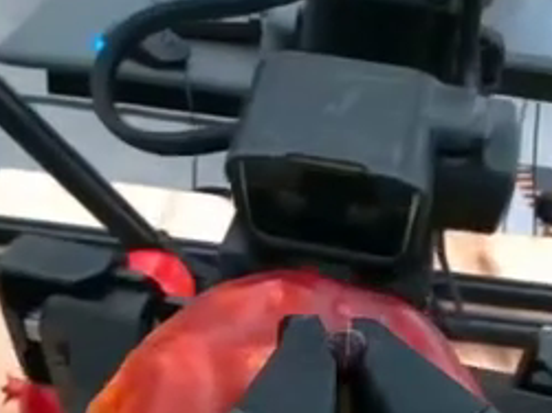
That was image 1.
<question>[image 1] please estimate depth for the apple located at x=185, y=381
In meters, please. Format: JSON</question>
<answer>{"value_m": 0.119}</answer>
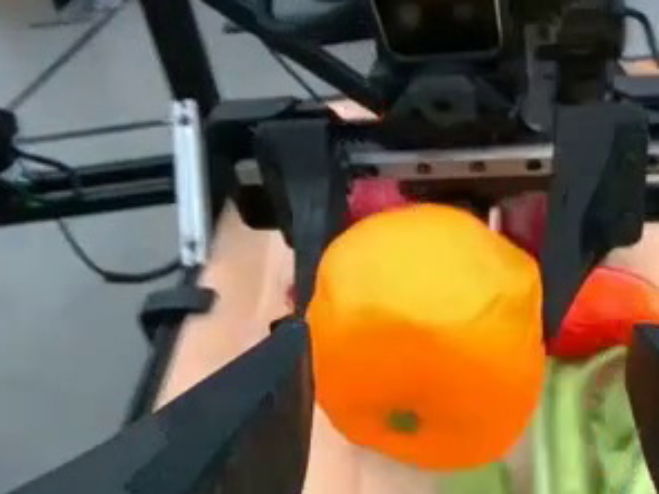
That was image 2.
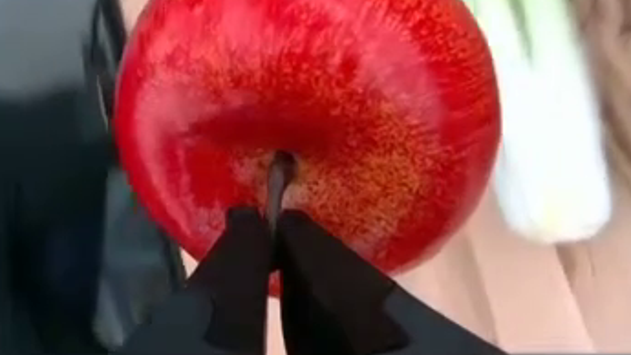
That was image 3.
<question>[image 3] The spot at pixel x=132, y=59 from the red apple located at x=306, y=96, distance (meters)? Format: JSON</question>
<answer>{"value_m": 0.039}</answer>
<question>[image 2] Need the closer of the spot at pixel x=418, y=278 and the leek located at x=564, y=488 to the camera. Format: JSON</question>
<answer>{"value": "spot at pixel x=418, y=278"}</answer>
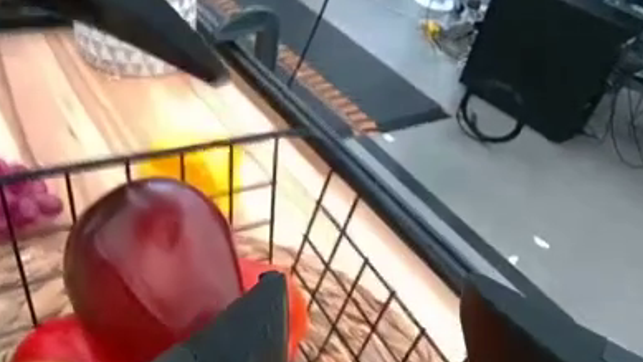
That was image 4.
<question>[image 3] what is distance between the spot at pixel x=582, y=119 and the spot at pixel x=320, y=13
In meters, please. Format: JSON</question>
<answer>{"value_m": 0.236}</answer>
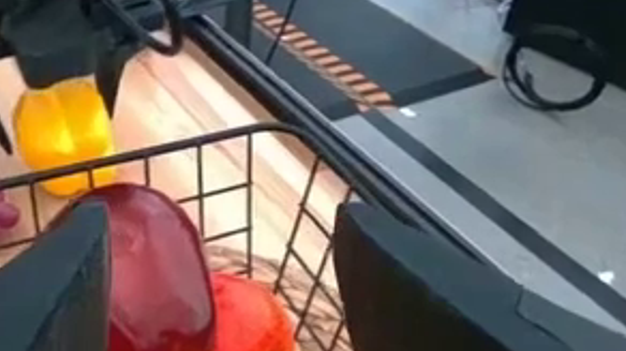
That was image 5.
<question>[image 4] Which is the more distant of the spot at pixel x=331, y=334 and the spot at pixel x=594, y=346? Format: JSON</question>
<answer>{"value": "spot at pixel x=331, y=334"}</answer>
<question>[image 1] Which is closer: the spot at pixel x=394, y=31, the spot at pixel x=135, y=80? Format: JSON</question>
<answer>{"value": "spot at pixel x=394, y=31"}</answer>
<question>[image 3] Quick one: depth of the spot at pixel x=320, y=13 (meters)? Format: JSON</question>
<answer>{"value_m": 0.110}</answer>
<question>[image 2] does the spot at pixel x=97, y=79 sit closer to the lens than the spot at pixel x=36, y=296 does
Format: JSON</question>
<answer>{"value": false}</answer>
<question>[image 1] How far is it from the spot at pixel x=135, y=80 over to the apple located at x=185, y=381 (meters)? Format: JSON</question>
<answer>{"value_m": 0.752}</answer>
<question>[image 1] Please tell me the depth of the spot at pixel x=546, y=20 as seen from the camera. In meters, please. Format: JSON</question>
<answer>{"value_m": 0.957}</answer>
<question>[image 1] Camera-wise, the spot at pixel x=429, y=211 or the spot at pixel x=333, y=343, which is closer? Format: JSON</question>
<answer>{"value": "spot at pixel x=333, y=343"}</answer>
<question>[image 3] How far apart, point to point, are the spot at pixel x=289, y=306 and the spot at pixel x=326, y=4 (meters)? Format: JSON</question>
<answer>{"value_m": 0.056}</answer>
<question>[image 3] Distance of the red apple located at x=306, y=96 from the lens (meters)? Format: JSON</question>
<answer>{"value_m": 0.113}</answer>
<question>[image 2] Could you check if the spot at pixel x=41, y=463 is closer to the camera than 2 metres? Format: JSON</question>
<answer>{"value": true}</answer>
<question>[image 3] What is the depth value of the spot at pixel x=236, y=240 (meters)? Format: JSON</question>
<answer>{"value_m": 0.090}</answer>
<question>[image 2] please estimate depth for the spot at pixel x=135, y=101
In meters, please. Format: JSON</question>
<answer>{"value_m": 3.243}</answer>
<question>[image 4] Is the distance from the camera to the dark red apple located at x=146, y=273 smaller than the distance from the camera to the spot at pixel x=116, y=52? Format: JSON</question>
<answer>{"value": true}</answer>
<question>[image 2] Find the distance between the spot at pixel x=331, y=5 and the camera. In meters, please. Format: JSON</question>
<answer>{"value_m": 0.957}</answer>
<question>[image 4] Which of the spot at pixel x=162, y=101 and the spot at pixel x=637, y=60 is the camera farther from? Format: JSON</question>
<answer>{"value": "spot at pixel x=637, y=60"}</answer>
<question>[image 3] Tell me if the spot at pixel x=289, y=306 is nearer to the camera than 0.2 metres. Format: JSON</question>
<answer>{"value": true}</answer>
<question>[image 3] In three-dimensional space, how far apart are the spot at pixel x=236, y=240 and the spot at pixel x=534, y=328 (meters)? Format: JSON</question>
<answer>{"value_m": 0.297}</answer>
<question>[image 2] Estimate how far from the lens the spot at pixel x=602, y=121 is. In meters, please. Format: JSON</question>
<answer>{"value_m": 0.230}</answer>
